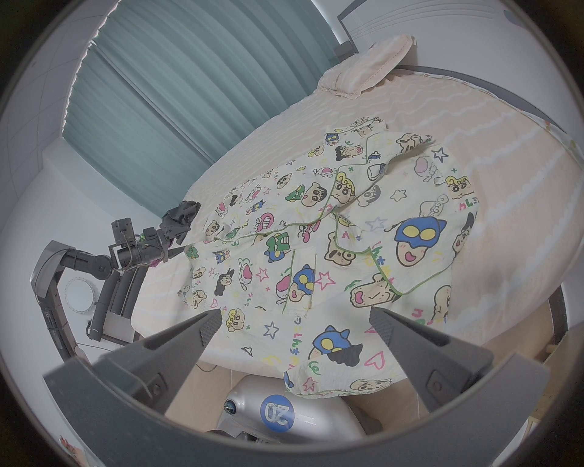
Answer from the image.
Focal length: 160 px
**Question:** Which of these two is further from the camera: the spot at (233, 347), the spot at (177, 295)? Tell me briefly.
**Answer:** That's the spot at (177, 295).

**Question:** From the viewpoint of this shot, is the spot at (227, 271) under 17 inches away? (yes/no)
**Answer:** yes

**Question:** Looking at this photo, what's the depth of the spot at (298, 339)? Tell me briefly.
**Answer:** It's 6.5 inches away.

